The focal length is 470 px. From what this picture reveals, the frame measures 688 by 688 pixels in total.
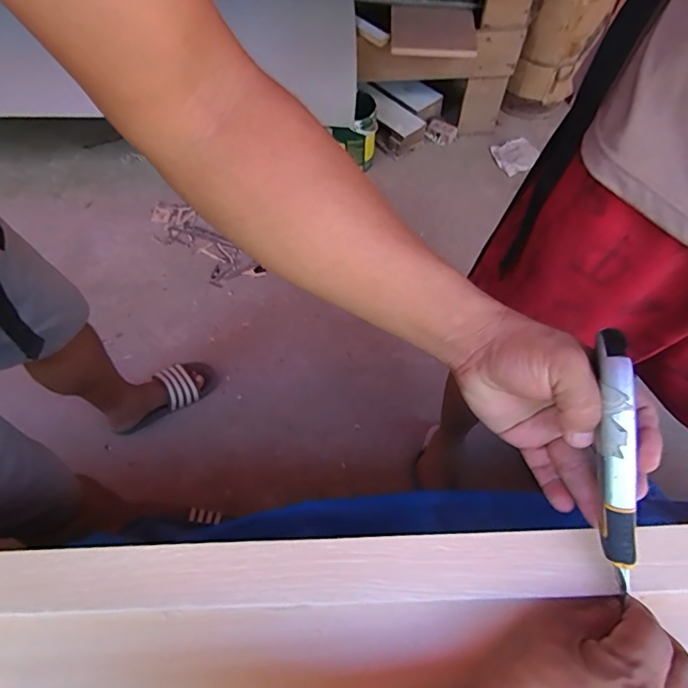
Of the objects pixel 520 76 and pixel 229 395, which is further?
pixel 520 76

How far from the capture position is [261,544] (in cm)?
30.7

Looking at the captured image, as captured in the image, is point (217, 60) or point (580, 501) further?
point (580, 501)

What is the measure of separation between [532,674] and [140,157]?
5.536 feet

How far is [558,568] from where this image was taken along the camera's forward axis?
291mm

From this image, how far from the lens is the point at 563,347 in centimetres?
28.4

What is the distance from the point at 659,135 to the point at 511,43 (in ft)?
4.29

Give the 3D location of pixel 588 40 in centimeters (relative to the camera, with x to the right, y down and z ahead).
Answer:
(77.5, -96.3, 149.7)

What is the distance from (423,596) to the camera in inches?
11.38

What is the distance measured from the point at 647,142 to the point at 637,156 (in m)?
0.01

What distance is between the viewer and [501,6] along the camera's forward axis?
129.3cm

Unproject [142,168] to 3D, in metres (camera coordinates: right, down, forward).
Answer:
(-0.652, -0.568, 1.529)

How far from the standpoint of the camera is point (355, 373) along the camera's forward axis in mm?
1170

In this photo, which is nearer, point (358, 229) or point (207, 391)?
point (358, 229)

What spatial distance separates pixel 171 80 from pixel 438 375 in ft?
3.11

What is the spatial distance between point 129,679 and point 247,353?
96.0cm

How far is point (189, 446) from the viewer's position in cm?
109.3

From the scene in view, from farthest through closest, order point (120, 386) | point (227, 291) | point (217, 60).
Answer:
point (227, 291)
point (120, 386)
point (217, 60)

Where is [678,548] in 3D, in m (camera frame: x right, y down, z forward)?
(0.206, 0.126, 0.291)

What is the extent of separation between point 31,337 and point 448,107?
1569mm

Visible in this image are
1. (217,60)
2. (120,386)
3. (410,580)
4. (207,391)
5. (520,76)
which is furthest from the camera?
(520,76)

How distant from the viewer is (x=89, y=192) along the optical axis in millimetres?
1496

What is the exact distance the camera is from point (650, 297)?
434mm
